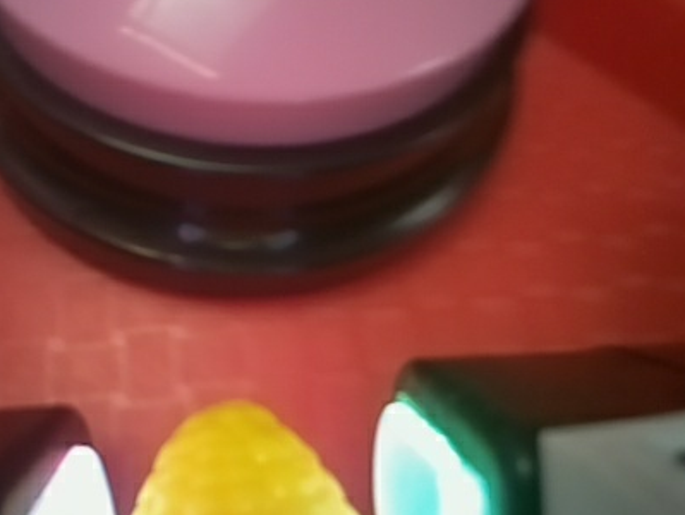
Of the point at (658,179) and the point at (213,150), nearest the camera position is the point at (213,150).
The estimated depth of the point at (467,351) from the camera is 0.086 metres.
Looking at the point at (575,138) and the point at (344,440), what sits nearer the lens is the point at (344,440).
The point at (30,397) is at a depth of 0.070 metres.
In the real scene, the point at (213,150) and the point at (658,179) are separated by 0.083 metres, point to point.
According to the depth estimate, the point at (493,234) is 0.094 metres from the camera.
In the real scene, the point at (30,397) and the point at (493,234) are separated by 0.073 metres, point to point.
